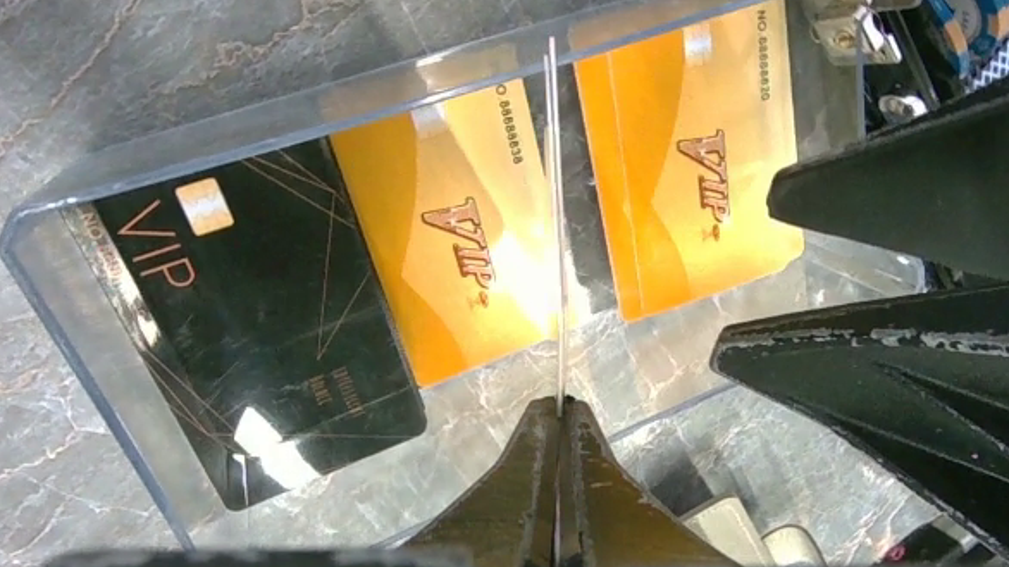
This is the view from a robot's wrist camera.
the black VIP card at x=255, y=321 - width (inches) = 2.1
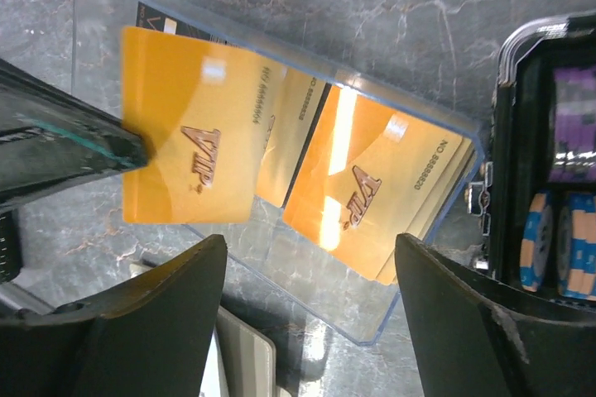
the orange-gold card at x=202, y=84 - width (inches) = 2.4
